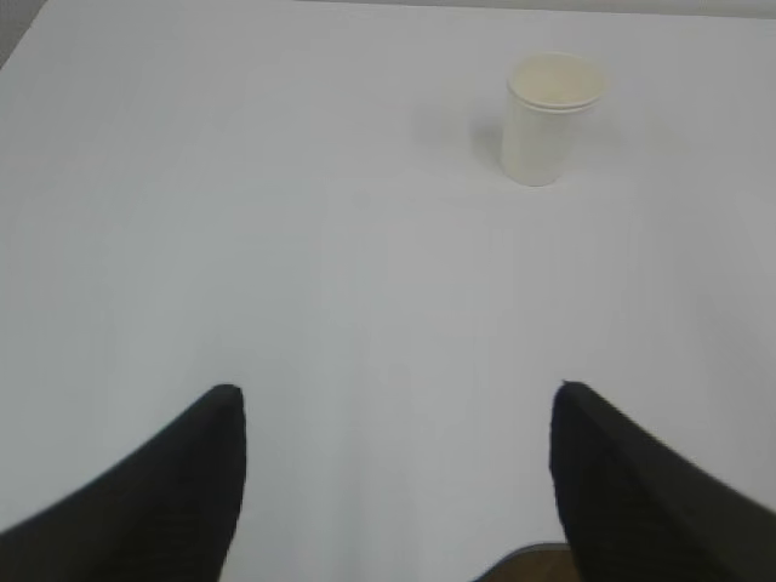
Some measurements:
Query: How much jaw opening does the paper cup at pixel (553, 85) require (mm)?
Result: 55 millimeters
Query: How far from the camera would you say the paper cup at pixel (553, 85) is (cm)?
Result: 45.5 centimeters
